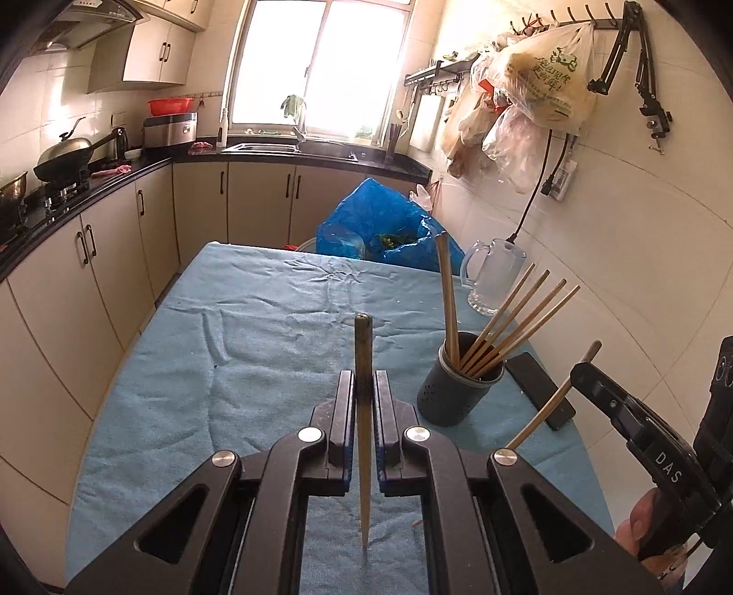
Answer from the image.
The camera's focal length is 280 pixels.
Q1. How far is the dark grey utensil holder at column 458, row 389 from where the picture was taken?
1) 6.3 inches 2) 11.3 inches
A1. 2)

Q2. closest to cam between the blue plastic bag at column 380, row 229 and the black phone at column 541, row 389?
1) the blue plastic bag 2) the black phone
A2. 2)

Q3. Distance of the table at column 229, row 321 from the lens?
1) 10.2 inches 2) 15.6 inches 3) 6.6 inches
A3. 2)

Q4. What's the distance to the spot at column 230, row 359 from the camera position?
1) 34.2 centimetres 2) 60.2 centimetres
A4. 1)

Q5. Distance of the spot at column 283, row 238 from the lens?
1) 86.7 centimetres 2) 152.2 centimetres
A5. 2)

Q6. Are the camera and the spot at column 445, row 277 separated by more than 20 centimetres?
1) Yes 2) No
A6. 1)

